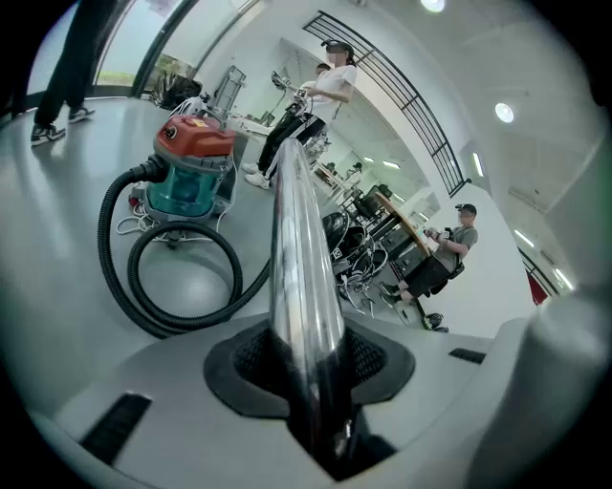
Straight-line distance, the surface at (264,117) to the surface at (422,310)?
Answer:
845.4 cm
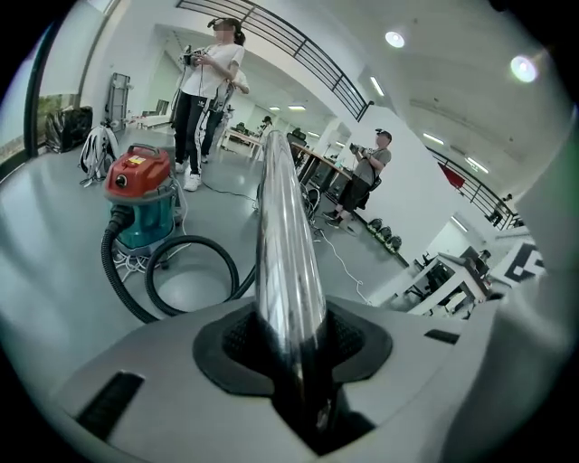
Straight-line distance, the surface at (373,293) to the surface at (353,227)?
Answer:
182.0 cm
